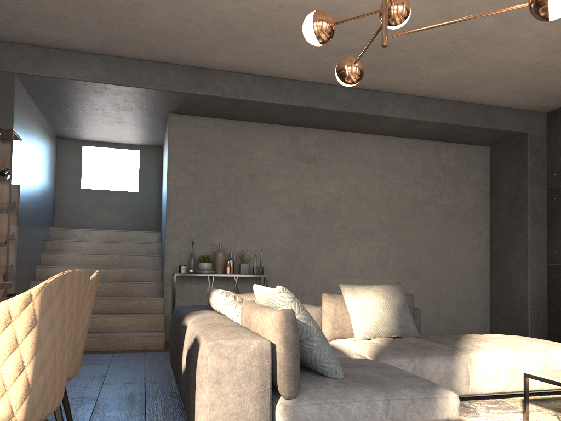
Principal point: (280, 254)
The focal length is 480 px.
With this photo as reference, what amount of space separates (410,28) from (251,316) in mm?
3378

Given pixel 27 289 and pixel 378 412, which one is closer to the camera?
pixel 378 412

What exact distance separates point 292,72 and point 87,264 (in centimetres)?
354

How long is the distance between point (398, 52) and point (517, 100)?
2.16 metres

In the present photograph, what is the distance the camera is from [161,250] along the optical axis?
685cm

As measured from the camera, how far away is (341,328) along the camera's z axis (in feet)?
12.1

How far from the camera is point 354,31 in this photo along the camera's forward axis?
4.42 m

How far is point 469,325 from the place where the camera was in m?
6.92

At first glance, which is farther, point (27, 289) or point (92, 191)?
point (92, 191)

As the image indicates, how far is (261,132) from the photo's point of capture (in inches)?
243

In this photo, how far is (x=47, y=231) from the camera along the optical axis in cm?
652

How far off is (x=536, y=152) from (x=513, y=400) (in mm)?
4372

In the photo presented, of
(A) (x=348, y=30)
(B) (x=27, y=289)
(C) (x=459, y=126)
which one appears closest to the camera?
(A) (x=348, y=30)

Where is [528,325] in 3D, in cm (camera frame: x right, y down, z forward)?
(323, 92, 631)

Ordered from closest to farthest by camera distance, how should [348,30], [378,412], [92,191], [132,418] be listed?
[378,412] < [132,418] < [348,30] < [92,191]

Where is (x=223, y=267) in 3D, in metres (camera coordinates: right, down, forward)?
(-0.69, 0.15, 5.81)

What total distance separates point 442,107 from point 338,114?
1363mm

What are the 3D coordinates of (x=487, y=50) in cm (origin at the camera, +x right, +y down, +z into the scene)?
(203, -200, 473)

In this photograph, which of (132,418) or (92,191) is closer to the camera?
(132,418)

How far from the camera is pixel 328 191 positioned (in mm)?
6398

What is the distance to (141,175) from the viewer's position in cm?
737

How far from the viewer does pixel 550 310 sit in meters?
6.34

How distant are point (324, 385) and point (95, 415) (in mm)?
1502
